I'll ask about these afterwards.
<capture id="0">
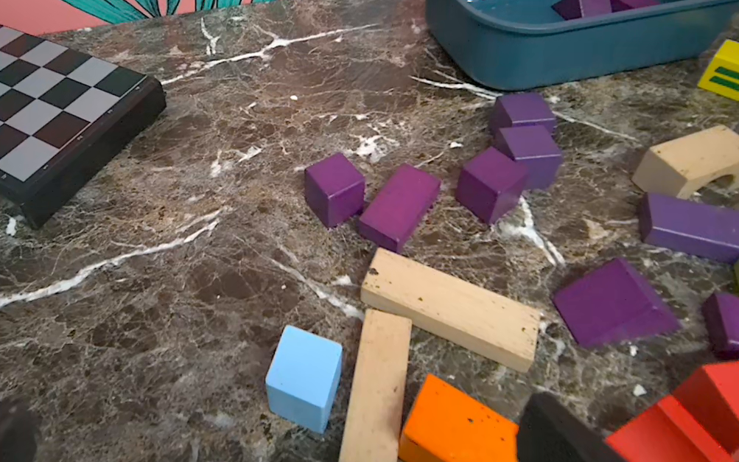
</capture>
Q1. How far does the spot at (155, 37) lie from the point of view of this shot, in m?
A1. 0.456 meters.

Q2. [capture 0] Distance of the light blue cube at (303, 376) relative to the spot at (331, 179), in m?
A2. 0.121 meters.

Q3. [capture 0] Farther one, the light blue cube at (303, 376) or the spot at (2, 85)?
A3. The spot at (2, 85).

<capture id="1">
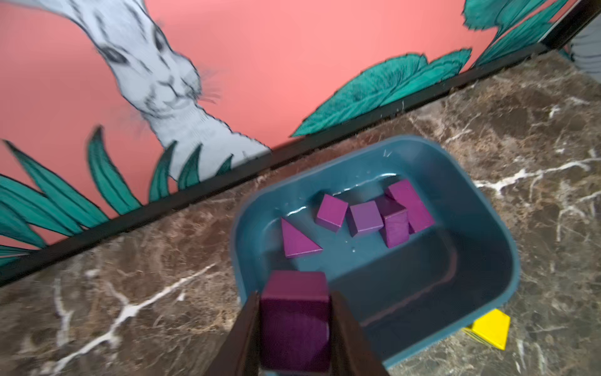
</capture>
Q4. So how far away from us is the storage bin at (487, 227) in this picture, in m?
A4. 0.202 meters.

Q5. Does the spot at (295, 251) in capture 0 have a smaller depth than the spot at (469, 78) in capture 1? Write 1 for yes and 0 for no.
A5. 1

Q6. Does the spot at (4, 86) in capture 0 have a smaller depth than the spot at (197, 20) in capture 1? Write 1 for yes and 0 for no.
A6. 0

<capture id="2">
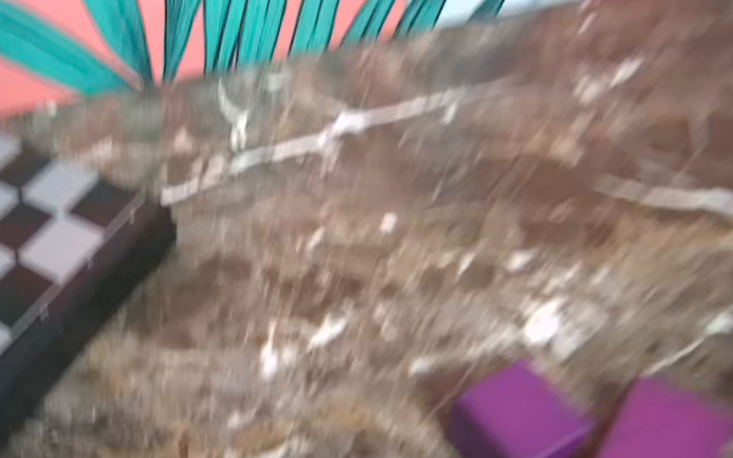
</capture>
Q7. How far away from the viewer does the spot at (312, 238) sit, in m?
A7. 0.287 meters.

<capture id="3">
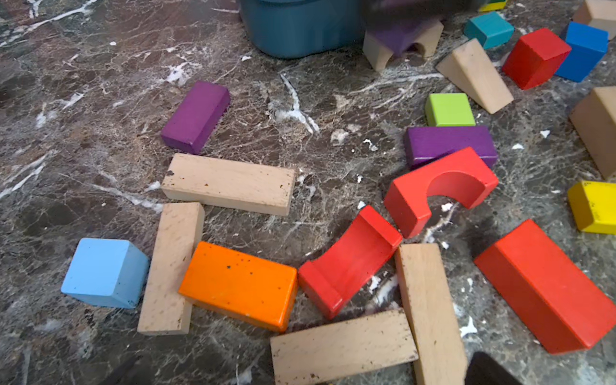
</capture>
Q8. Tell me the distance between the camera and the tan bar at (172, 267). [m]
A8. 0.194 meters.

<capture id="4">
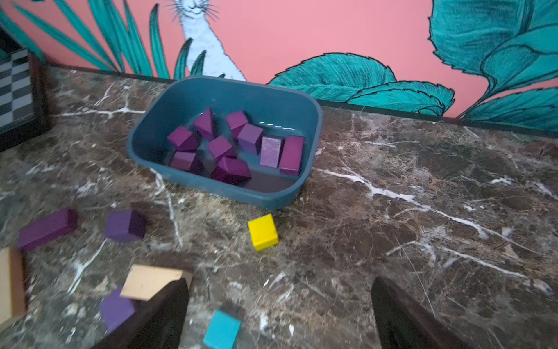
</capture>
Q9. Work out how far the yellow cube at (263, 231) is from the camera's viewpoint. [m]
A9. 0.228 meters.

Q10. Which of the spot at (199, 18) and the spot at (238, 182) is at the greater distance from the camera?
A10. The spot at (199, 18).

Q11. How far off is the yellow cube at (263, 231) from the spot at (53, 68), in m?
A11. 0.644 meters.

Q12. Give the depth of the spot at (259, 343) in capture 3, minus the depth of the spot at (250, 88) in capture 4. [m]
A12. -0.115 meters.

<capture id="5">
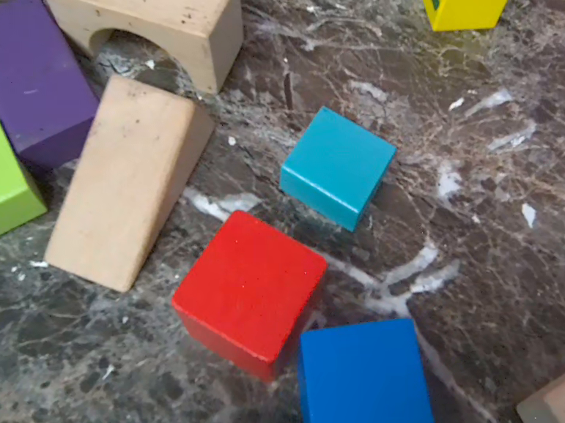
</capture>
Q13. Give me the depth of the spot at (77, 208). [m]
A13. 0.161 meters.

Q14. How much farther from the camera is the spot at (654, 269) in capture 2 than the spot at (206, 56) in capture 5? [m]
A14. 0.111 meters.

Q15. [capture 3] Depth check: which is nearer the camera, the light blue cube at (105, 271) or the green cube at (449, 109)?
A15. The light blue cube.

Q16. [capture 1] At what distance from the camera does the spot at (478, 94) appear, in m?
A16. 0.340 meters.

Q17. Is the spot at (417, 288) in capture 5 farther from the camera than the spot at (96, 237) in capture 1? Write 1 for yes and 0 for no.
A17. 0

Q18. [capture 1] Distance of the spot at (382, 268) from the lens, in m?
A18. 0.239 meters.

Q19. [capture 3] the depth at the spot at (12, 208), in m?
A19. 0.231 meters.

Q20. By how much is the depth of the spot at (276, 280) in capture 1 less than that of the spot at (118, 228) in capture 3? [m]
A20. 0.127 meters.

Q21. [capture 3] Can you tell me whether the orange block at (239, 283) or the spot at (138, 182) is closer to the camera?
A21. The orange block at (239, 283).

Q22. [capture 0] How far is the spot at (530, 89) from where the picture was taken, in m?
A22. 0.431 meters.

